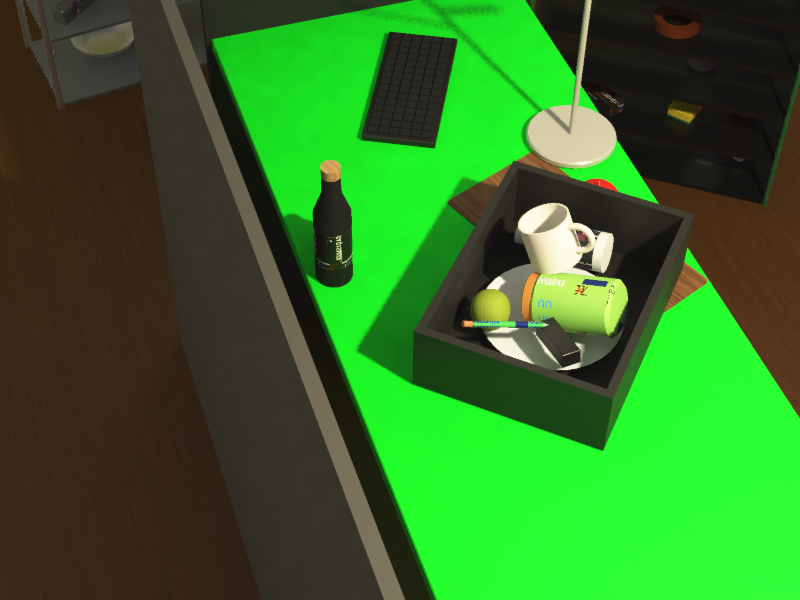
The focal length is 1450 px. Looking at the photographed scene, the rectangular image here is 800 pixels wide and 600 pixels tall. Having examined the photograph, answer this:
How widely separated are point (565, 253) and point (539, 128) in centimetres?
43.9

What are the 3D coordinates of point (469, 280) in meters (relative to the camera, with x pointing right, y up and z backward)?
(0.108, 0.030, -2.240)

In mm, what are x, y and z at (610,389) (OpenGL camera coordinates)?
(292, -124, -2007)

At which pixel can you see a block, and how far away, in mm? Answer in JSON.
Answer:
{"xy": [558, 343], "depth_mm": 2117}

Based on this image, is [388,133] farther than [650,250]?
Yes

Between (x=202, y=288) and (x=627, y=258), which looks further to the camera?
(x=202, y=288)

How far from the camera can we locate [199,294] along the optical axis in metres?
2.623

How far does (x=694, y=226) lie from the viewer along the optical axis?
3.594m

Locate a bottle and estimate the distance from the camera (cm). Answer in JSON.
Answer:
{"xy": [332, 230], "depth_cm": 220.4}

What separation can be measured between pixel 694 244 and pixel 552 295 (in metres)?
1.482

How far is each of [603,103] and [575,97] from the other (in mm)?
1206

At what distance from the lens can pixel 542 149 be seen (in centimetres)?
250.1

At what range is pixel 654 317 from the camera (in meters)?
2.165

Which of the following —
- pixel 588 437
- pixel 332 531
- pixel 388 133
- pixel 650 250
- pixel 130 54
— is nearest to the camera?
pixel 332 531

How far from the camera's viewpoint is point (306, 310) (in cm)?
336.2

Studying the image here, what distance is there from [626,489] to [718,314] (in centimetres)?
37.8

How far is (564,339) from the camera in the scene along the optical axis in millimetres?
2123

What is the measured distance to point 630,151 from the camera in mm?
3761

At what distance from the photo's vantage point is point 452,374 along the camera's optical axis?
210.8cm
